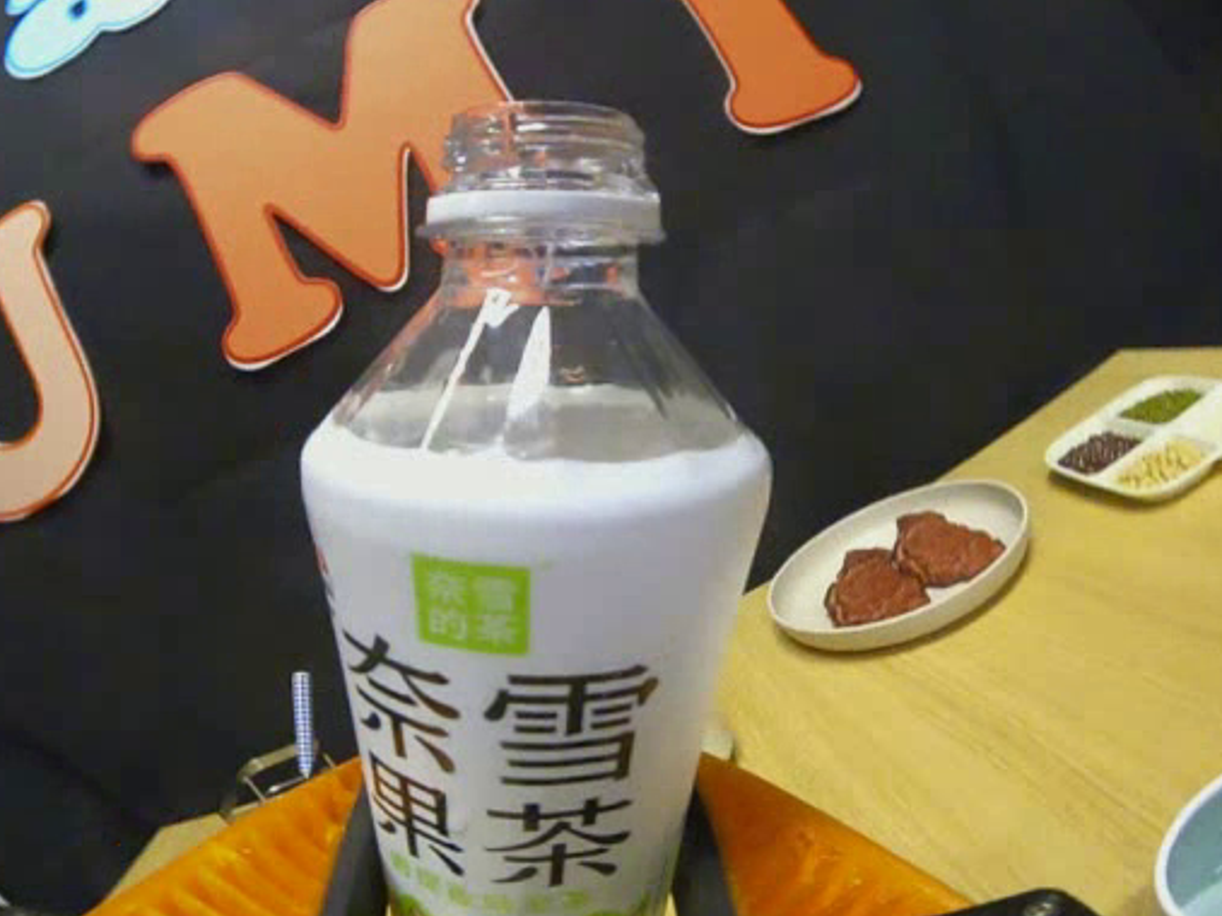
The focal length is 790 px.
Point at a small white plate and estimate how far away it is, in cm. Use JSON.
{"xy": [897, 565], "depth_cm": 48.7}
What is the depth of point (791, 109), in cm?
63.9
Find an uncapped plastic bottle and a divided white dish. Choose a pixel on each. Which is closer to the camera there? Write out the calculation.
Uncapped plastic bottle: at (531, 668), depth ≈ 8.1 cm
Divided white dish: at (1165, 437), depth ≈ 42.8 cm
Compare the depths: 8.1 < 42.8
Answer: uncapped plastic bottle
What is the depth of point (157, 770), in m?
0.66
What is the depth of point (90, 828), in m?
0.65
